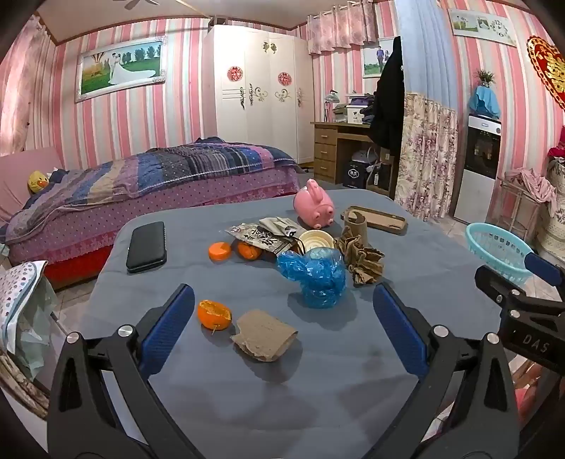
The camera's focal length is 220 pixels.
- Quick one: the point at (346, 273) or the point at (465, 196), which is farther out from the camera?
- the point at (465, 196)
- Need depth of the point at (149, 149) from the camera. (Unit: meters)
- about 2.33 m
- Which has more distance from the camera: the point at (192, 119) or the point at (355, 124)?
- the point at (192, 119)
- How far is the point at (346, 273) to the point at (149, 149) (meters)?
- about 2.91 m
- how far apart the point at (340, 103) and the point at (465, 196)
(Unit: meters)
- about 1.95 m
- How far is the point at (192, 119) from the point at (182, 130) (meters)?
- about 0.22 m
- Depth reading at the point at (340, 103) (meters)?
- about 2.53 m
